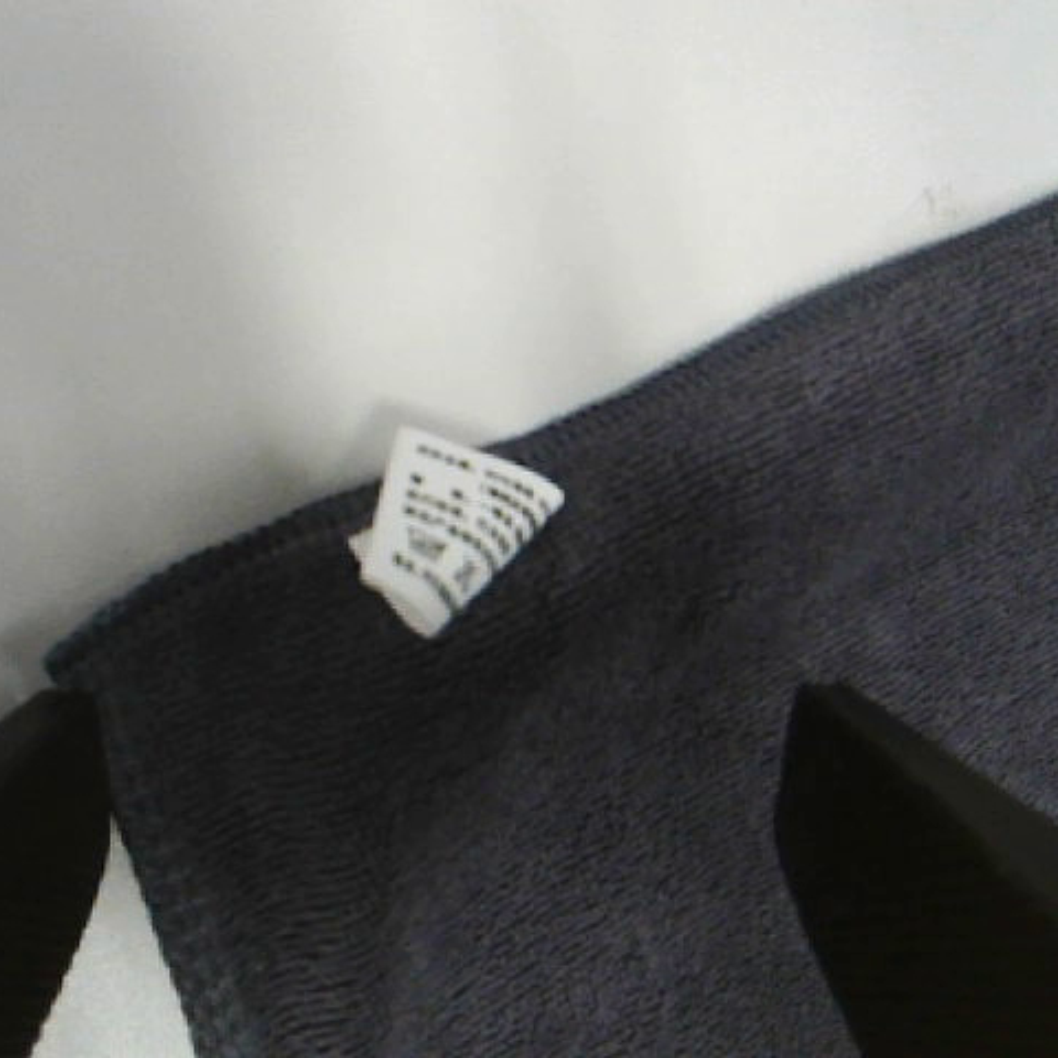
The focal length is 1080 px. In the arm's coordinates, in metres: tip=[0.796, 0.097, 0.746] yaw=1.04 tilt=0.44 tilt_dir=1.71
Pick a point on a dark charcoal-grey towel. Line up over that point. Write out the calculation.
Dark charcoal-grey towel: at (486, 838)
Spot straight below the gripper: (398, 728)
Gap right in the picture ≈ 0.013 m
Gap up in the picture ≈ -0.016 m
Picture right, in the arm's axes = (cos(yaw), sin(yaw)) = (cos(1.04), sin(1.04)) = (0.506, 0.862)
Picture up, in the arm's axes = (-sin(yaw), cos(yaw)) = (-0.862, 0.506)
Move = gap right · picture right + gap up · picture up = 0.013 · (0.506, 0.862) + (-0.016) · (-0.862, 0.506) = (0.020, 0.003) m
New position = tip + move = (0.796, 0.097) + (0.020, 0.003) = (0.816, 0.100) m
Length of the move = √(0.020² + 0.003²) = 0.02022 m
Already lined up (within 0.02 m)? 0.02022 ≥ 0.02, so no
